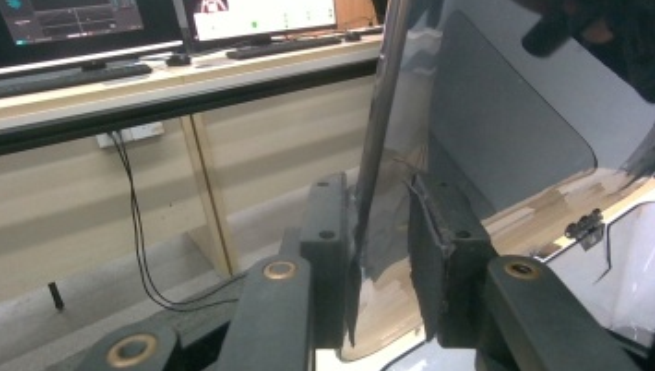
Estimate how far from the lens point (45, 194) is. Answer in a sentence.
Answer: From the lens, point (45, 194) is about 107.9 cm away.
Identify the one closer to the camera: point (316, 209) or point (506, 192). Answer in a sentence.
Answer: For point (316, 209) versus point (506, 192), closer to the camera is point (316, 209).
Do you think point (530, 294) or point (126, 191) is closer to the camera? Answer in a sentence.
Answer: Of the two, point (530, 294) and point (126, 191), the one nearest the camera is point (530, 294).
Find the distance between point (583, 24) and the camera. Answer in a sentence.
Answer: Point (583, 24) has a depth from the camera of 13.6 cm.
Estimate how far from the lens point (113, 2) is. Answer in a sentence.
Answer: As far as I can tell, point (113, 2) is 131.1 cm from the camera.
